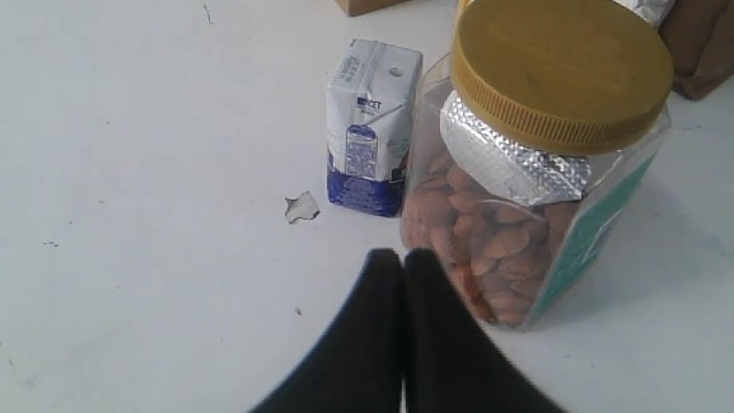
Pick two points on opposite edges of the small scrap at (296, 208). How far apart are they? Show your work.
Real span ≈ 1.9 cm
Edges: (285, 212), (315, 203)
Span in pixels = √((315 - 285)² + (212 - 203)²) = 31 px
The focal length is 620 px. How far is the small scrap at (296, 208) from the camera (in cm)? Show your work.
Depth = focal length × real span / span in pixels = 620 × 1.9 / 31 = 38.0 cm
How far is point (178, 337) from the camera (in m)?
0.322
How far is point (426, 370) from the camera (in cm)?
7.7
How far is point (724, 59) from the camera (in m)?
0.469
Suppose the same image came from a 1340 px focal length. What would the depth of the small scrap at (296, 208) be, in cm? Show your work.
Depth = focal length × real span / span in pixels = 1340 × 1.9 / 31 = 82.1 cm
